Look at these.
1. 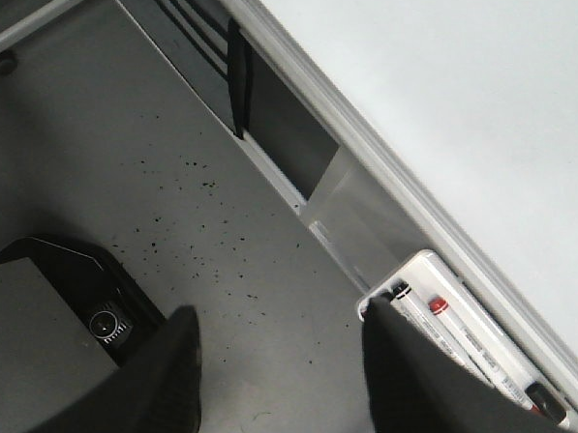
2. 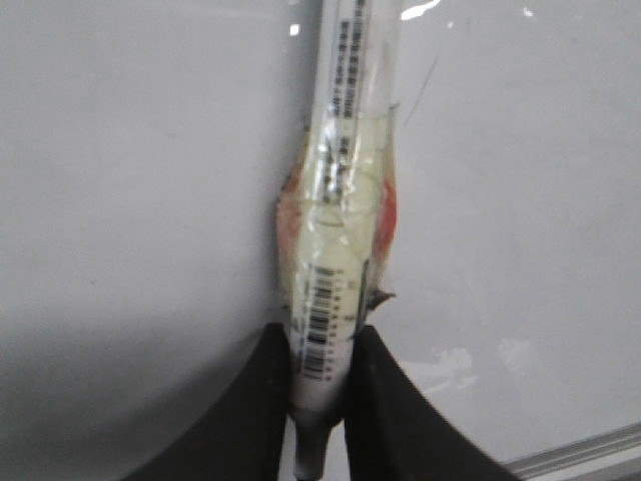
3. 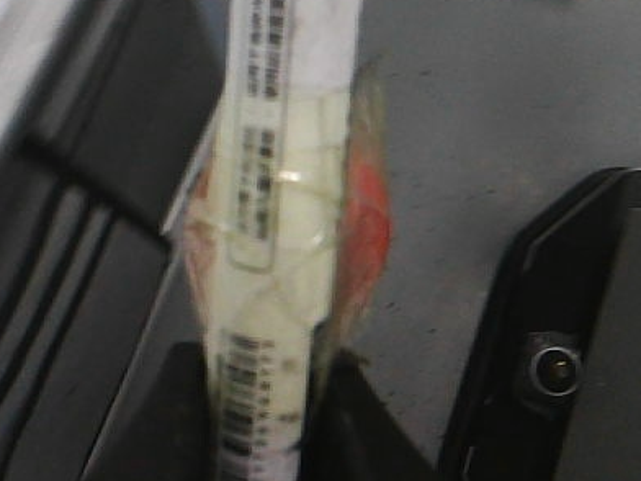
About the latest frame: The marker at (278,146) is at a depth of 8.8 centimetres.
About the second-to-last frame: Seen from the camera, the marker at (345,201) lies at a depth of 9.0 centimetres.
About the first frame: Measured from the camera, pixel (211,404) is 98.9 centimetres away.
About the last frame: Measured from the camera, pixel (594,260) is 91.0 centimetres away.
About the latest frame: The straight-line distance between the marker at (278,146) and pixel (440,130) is 100.6 centimetres.
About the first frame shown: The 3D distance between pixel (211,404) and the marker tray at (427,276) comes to 72.7 centimetres.
